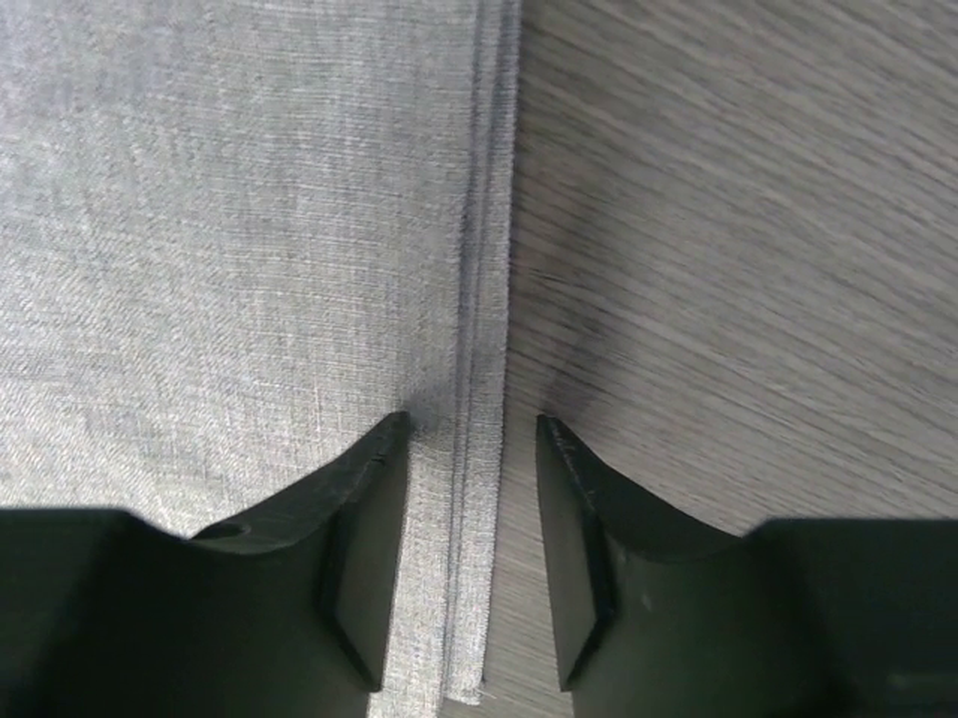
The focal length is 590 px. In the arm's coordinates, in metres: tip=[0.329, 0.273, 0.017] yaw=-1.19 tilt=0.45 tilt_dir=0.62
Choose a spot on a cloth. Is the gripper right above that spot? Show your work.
Cloth: pixel (255, 190)
Where the gripper would land: (470, 427)
Gap right in the picture: about -0.047 m
Gap up in the picture: about 0.059 m
Picture right, in the arm's axes = (cos(yaw), sin(yaw)) = (cos(-1.19), sin(-1.19)) = (0.372, -0.928)
Picture up, in the arm's axes = (-sin(yaw), cos(yaw)) = (0.928, 0.372)
Move = gap right * picture right + gap up * picture up = -0.047 * (0.372, -0.928) + 0.059 * (0.928, 0.372) = (0.037, 0.066) m
Target = tip + move = (0.329, 0.273) + (0.037, 0.066) = (0.366, 0.339) m
Distance to move = sqrt(0.037^2 + 0.066^2) = 0.076 m
Lined up (within 0.02 m)? 0.076 >= 0.02, so no
